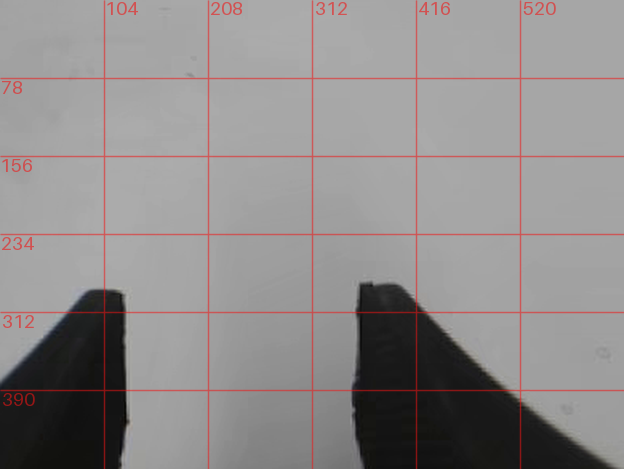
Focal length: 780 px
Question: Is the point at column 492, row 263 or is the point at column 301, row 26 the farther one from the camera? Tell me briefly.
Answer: The point at column 301, row 26 sits farther back.

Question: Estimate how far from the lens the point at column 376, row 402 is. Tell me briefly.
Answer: The camera is 109 mm from the point at column 376, row 402.

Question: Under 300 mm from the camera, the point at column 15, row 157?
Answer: Nope.

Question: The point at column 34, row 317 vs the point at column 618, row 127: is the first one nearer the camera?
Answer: Yep.

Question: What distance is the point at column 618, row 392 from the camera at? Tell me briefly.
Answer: The camera is 377 mm from the point at column 618, row 392.

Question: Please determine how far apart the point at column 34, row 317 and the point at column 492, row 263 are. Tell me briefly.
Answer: I'd say 228 mm.

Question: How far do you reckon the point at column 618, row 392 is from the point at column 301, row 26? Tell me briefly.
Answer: My estimate is 277 mm.

